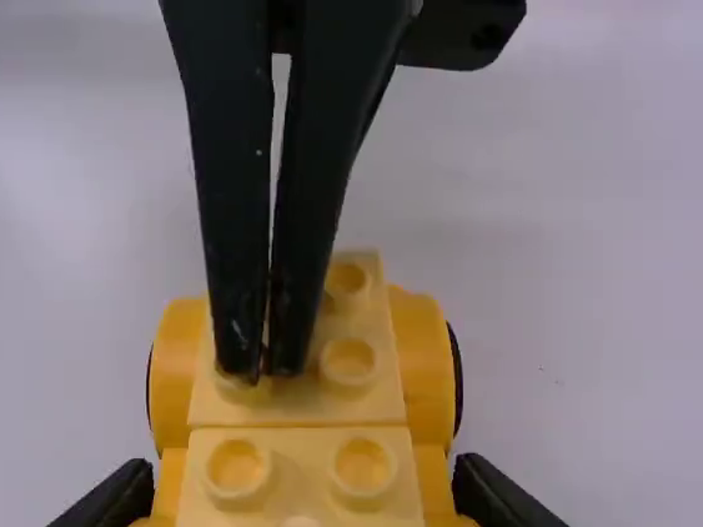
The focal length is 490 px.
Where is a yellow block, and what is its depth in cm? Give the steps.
Location: (310, 512)
Edges: (179, 513), (421, 513)
Size in pixels = 421 - 179 = 242 px
Real size ≈ 3.1 cm
Depth = focal length · real size / size in pixels = 490 · 3.1 / 242 = 6.3 cm
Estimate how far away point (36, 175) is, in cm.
18.7
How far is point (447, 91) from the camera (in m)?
0.22
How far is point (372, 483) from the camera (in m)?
0.07
